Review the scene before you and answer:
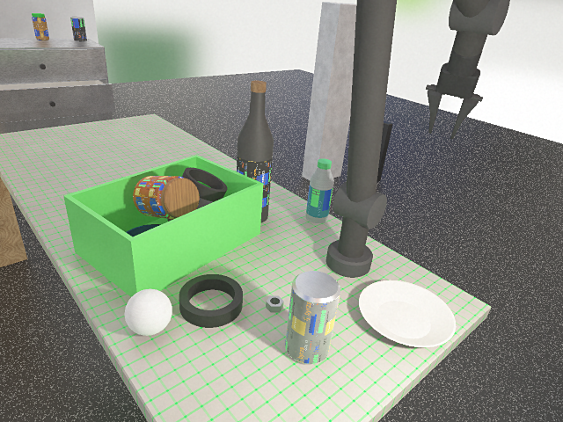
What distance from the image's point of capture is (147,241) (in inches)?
24.67

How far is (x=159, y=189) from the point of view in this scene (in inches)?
28.21

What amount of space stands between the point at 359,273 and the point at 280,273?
0.485ft

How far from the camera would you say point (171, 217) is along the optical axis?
2.413 ft

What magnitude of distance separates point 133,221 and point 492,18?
2.432 feet

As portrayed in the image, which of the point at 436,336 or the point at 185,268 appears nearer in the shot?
the point at 436,336

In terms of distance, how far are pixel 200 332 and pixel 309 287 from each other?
0.196 m

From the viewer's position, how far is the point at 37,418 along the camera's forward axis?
1.200 m

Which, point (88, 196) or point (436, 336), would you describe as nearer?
point (436, 336)

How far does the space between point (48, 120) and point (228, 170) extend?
5.691ft

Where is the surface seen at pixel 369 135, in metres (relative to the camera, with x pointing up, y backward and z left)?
(0.115, -0.621, -0.135)

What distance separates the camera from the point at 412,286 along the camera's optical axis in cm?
72.3

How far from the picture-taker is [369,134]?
0.620m

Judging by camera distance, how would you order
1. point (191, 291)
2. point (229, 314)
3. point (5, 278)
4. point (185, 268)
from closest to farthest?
point (229, 314)
point (191, 291)
point (185, 268)
point (5, 278)

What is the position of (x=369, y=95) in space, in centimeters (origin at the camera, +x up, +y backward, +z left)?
(16.6, -58.2, -12.6)

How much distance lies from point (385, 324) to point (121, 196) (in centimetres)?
54.1

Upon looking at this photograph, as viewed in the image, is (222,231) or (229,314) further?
(222,231)

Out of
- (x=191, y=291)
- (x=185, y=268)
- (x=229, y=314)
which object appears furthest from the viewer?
(x=185, y=268)

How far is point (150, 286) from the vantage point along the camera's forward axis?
2.193 ft

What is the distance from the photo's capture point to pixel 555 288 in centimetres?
196.7

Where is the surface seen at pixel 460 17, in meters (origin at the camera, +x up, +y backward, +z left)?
(0.320, -0.668, -0.295)

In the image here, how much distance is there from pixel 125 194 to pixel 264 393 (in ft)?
1.547

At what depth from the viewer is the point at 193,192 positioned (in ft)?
2.452
